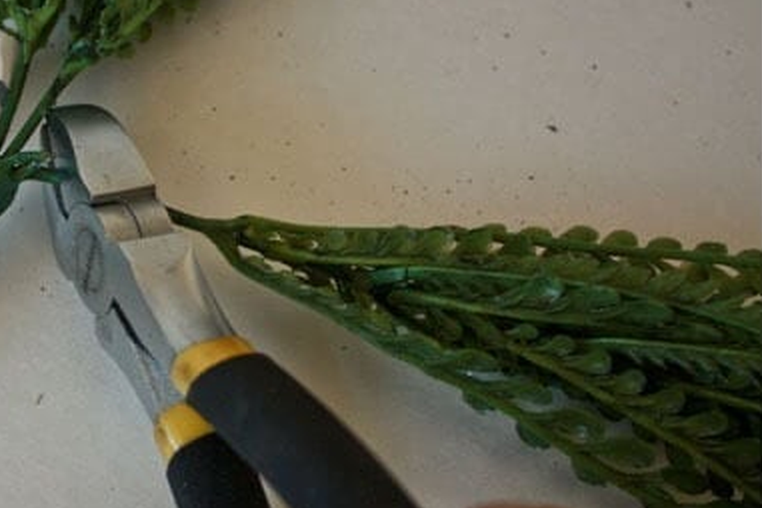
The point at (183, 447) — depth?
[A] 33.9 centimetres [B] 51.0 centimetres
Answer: B
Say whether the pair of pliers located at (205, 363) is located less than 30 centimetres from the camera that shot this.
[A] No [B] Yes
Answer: A
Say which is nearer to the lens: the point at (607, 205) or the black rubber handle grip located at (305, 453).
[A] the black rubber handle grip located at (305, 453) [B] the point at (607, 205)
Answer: A
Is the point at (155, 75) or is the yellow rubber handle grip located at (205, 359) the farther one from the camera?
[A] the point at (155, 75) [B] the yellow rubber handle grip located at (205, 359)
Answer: A
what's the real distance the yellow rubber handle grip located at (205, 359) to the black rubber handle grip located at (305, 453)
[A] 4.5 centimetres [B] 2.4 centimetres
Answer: A
